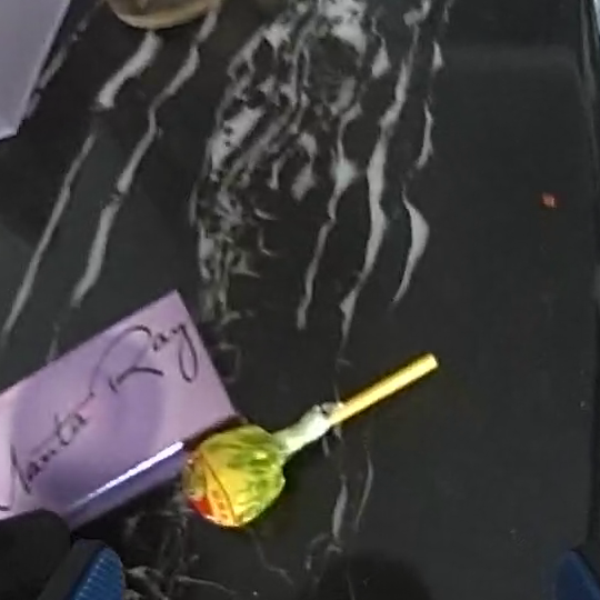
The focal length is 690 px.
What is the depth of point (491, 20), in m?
0.270
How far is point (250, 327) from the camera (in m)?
0.223
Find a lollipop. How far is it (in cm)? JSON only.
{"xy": [233, 475], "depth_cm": 17.5}
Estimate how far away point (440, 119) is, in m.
0.248
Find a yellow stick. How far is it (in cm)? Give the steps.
Pixel: (419, 369)
Edges: (328, 419), (437, 359)
Span in the image = √((437 - 328)² + (419 - 359)²) = 124 px
True span ≈ 3.6 cm
Depth = focal length × true span / span in the image = 690 × 3.6 / 124 = 20.0 cm
